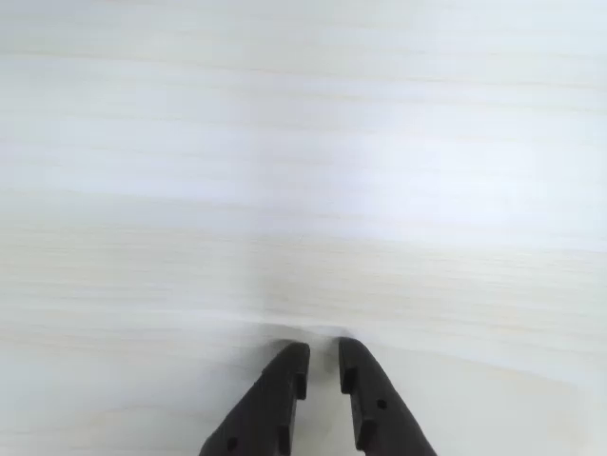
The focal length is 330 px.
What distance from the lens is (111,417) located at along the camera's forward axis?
11.7 cm

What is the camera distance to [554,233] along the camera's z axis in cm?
12.6

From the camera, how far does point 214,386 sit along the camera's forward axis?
120mm

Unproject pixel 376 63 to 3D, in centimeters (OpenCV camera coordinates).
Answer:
(2.5, -5.8, 12.4)

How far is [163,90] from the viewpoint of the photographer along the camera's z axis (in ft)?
0.395

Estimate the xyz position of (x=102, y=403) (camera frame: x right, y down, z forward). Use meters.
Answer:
(-0.077, 0.067, 0.117)

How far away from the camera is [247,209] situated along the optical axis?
0.121m

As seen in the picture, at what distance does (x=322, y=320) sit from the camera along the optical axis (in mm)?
122

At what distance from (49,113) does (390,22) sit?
0.128 m

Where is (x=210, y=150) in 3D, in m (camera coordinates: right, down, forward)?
(-0.034, -0.028, 0.121)

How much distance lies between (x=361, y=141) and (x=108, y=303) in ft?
0.365

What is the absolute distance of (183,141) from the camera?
12.0 centimetres

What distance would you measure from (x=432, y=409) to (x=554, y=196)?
89 mm

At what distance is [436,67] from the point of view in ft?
0.410

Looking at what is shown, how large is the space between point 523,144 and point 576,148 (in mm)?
19

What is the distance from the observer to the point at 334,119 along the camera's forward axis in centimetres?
12.3

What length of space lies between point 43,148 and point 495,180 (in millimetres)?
165

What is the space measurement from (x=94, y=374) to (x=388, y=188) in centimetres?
13.1
